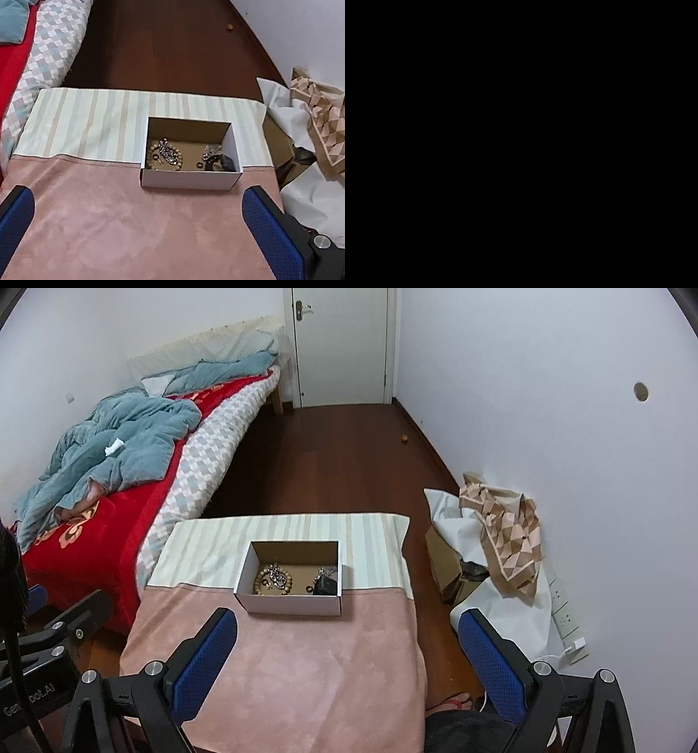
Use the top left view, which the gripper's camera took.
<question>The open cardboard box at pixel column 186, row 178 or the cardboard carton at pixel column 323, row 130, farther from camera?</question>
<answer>cardboard carton</answer>
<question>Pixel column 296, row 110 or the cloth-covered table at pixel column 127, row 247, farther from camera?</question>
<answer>pixel column 296, row 110</answer>
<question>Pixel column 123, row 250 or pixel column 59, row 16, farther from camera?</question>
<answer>pixel column 59, row 16</answer>
